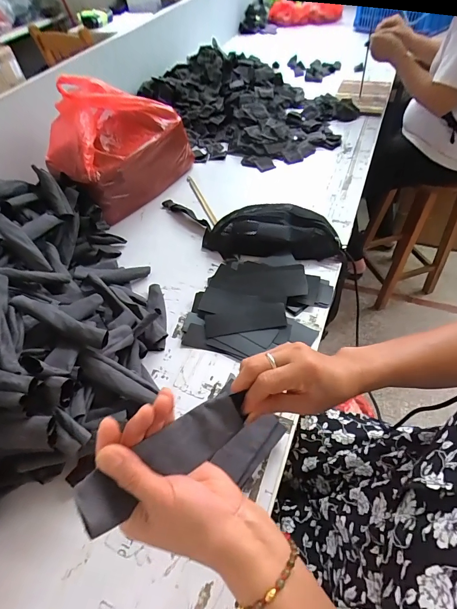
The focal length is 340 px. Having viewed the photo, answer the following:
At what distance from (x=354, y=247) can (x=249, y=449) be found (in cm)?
137.2

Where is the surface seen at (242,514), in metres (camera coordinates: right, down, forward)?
(0.011, 0.167, 0.268)

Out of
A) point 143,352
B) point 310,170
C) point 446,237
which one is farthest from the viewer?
point 446,237

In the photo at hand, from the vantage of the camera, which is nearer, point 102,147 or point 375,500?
point 375,500

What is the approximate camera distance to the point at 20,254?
628mm

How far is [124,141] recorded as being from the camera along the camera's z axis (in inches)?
32.55

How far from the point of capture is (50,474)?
467mm

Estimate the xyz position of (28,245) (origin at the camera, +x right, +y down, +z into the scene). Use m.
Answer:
(-0.372, -0.111, 0.629)

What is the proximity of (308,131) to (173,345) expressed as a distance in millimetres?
853

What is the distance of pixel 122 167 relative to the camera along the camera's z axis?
2.546ft

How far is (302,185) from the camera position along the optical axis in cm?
93.1

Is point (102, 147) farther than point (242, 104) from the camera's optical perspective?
No

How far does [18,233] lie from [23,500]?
1.447 ft

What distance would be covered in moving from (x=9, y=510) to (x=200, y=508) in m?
0.37

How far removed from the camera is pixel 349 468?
0.48 metres

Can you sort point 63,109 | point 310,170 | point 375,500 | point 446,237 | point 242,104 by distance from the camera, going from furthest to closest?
point 446,237 → point 242,104 → point 310,170 → point 63,109 → point 375,500

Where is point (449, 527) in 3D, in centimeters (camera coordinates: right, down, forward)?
(14.9, 15.1, 22.8)

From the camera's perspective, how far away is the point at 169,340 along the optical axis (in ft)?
2.05

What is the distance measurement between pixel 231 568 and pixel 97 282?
1.684 ft

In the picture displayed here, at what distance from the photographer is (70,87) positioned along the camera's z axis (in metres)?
0.76

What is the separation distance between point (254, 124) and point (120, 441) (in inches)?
41.07

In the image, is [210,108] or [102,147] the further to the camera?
[210,108]

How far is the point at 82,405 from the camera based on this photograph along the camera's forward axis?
1.514 ft
